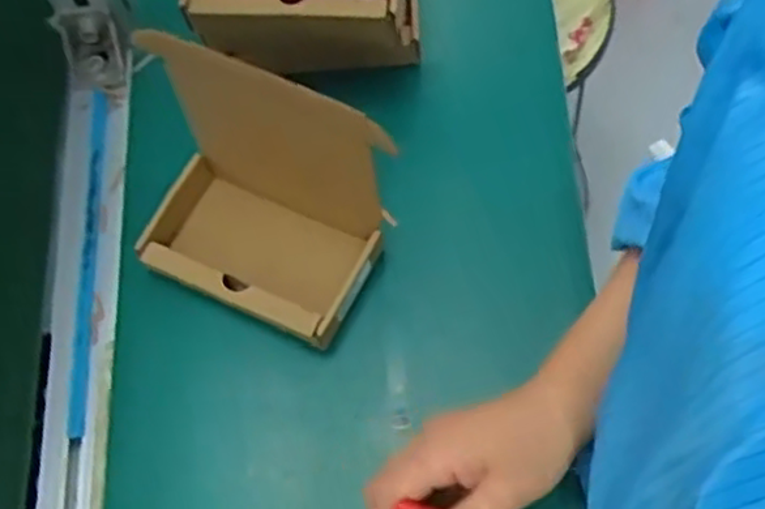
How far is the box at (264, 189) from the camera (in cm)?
46.9
